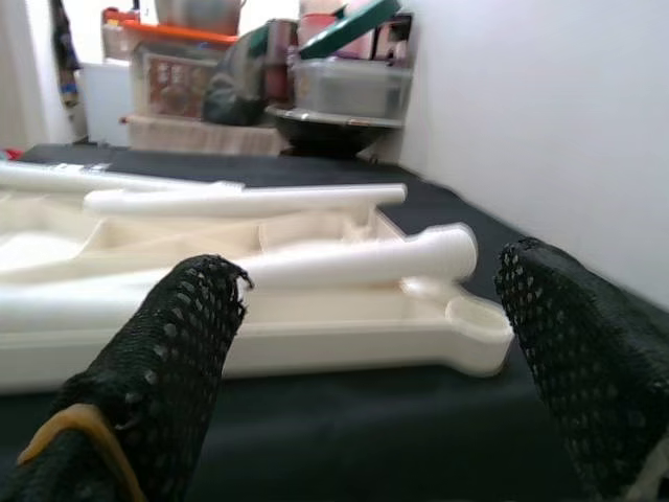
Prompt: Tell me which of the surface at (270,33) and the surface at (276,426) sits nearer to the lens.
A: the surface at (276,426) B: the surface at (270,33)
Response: A: the surface at (276,426)

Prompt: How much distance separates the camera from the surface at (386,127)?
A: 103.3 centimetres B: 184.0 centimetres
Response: A: 103.3 centimetres

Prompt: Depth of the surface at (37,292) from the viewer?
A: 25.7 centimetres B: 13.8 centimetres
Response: A: 25.7 centimetres

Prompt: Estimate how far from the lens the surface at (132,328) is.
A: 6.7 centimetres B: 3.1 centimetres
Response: A: 6.7 centimetres

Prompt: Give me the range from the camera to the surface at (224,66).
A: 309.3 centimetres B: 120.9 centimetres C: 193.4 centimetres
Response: B: 120.9 centimetres

